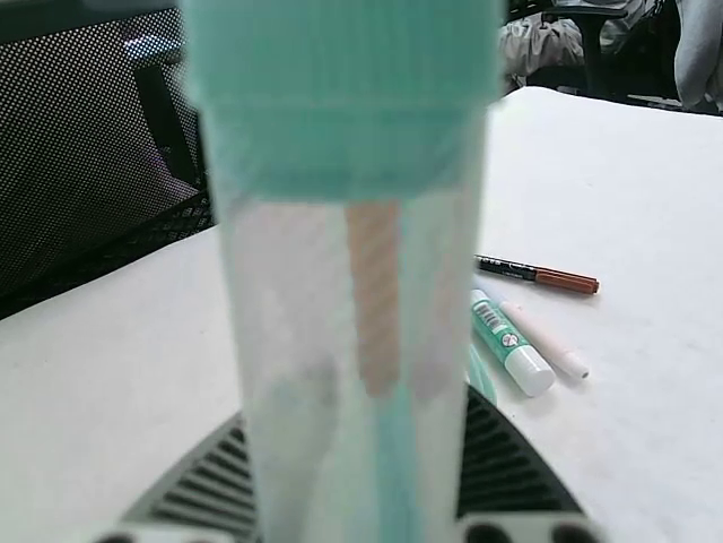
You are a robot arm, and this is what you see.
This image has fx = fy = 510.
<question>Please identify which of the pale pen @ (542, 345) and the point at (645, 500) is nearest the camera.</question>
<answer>point at (645, 500)</answer>
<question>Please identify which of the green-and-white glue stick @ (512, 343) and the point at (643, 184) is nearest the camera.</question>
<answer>green-and-white glue stick @ (512, 343)</answer>
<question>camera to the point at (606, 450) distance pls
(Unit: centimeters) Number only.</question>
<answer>25.3</answer>
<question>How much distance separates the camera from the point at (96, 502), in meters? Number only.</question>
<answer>0.248</answer>
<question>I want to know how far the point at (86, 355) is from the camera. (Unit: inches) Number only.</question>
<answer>13.4</answer>
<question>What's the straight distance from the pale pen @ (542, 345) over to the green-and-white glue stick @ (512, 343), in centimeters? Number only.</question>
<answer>2.9</answer>
